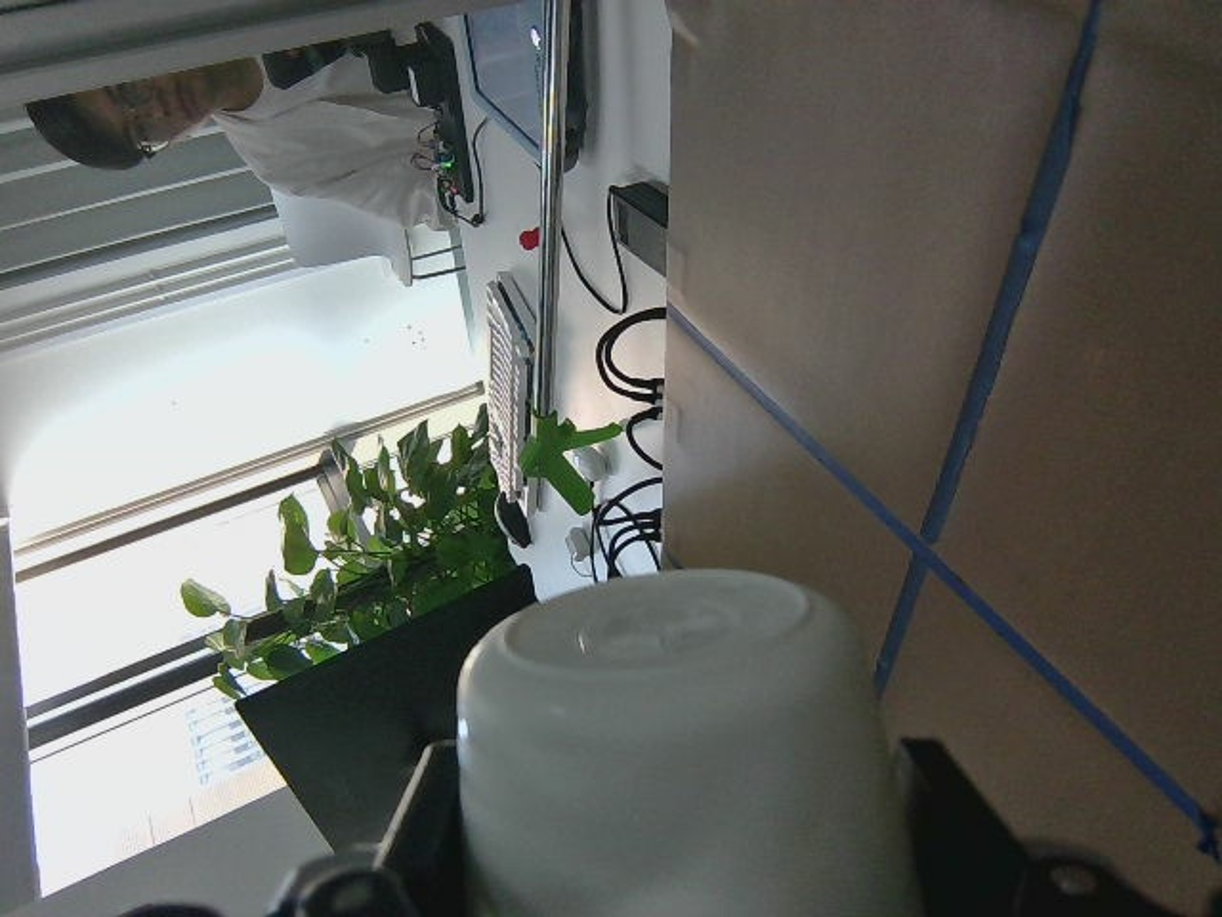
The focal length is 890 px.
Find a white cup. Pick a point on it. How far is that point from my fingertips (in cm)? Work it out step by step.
Where the fingertips would meet: at (680, 778), depth ≈ 16.0 cm
White cup: at (673, 749), depth ≈ 10.4 cm
Forward = object depth - fingertip depth = 10.4 - 16.0 = -5.6 cm
Right of the fingertips ≈ -0.5 cm
Down from the fingertips ≈ -2.4 cm
Distance = sqrt(forward^2 + right^2 + down^2) = sqrt((-5.6)^2 + (-0.5)^2 + (-2.4)^2) = 6.1 cm
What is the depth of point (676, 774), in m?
0.10
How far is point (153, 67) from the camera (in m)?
0.33
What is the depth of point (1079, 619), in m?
0.35
